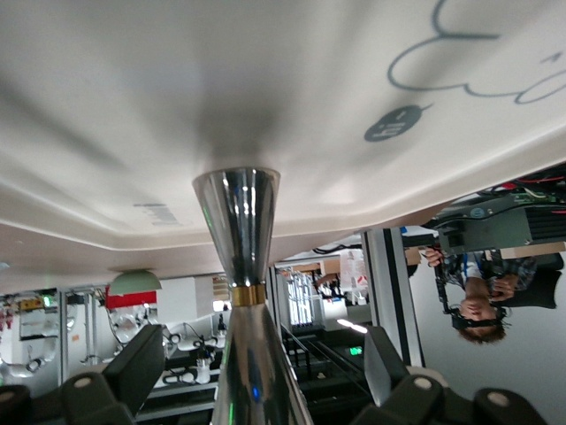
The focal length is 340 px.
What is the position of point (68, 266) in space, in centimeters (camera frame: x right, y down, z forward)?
(-37.1, 8.6, 58.0)

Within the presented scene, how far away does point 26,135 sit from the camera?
0.092 meters

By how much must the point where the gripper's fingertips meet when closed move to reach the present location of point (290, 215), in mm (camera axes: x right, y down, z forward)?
(14, -63, 116)

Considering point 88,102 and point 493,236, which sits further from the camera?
point 493,236

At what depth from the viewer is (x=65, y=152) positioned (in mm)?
106

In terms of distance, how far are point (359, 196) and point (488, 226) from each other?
234 millimetres

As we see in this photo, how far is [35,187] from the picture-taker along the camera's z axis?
12.9 centimetres

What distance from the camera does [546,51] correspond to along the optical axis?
0.270ft

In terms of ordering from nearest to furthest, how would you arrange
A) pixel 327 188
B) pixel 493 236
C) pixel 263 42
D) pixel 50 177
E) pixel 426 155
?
pixel 263 42 → pixel 50 177 → pixel 426 155 → pixel 327 188 → pixel 493 236

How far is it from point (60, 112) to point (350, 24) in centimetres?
7.0

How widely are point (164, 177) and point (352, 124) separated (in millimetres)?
80

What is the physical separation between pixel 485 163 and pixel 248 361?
14.7cm

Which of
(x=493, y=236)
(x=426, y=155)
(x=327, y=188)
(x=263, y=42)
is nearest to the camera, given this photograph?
(x=263, y=42)

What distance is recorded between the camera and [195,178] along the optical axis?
5.88 inches

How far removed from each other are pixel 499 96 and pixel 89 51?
0.359 ft

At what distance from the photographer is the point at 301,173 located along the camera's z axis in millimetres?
162

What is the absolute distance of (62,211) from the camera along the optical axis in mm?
162

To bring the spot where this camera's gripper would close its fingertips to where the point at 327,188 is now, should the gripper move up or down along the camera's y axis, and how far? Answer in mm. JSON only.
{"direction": "up", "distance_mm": 78}

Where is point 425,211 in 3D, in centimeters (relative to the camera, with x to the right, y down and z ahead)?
(13.3, -0.5, 32.4)

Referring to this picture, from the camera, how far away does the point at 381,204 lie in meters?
0.279

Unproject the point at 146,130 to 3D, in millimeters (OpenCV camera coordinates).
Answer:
(-40, -25, 98)

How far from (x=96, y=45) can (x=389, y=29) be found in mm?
56

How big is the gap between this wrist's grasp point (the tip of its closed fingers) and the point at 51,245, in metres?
0.258

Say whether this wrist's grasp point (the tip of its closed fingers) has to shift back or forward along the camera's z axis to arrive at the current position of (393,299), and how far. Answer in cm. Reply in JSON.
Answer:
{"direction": "forward", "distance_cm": 23.5}

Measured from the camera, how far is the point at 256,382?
0.129m

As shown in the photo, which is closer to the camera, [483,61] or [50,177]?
[483,61]

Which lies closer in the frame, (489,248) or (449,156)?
(449,156)
